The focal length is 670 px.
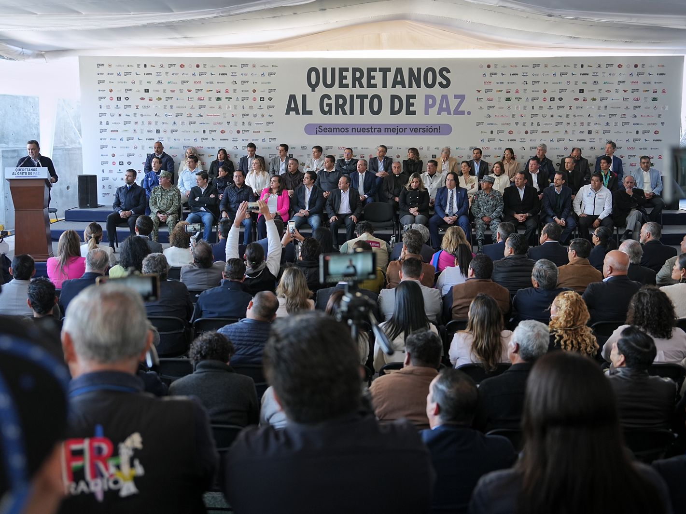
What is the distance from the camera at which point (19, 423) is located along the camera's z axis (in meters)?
0.80

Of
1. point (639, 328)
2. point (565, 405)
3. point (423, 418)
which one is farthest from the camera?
point (639, 328)

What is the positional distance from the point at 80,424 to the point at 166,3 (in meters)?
7.40

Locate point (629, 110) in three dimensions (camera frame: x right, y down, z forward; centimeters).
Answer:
(478, -246, 1123)

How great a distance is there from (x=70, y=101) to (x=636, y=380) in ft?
42.4

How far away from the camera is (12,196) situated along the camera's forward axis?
7721mm

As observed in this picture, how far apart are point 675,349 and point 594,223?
238 inches

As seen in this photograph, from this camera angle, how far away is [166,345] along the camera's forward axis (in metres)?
4.42

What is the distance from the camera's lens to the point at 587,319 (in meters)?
3.81

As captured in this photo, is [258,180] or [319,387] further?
[258,180]

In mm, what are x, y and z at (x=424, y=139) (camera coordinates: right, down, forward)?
(1381, -1998, 11405)

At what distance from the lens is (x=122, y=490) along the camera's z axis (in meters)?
1.61

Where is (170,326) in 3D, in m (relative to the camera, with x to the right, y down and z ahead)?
(-1.13, 0.46, 4.44)

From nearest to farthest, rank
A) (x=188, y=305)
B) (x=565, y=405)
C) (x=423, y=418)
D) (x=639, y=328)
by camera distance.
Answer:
(x=565, y=405)
(x=423, y=418)
(x=639, y=328)
(x=188, y=305)

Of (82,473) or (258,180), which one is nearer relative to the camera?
(82,473)

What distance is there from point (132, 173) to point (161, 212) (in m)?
0.75

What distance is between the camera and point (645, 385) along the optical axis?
284cm

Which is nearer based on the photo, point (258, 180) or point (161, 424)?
point (161, 424)

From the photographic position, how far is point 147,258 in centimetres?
488

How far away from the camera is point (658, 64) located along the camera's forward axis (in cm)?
1115

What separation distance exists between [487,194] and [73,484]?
8522 millimetres

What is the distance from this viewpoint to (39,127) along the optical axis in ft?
44.1

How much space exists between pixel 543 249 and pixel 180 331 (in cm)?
384
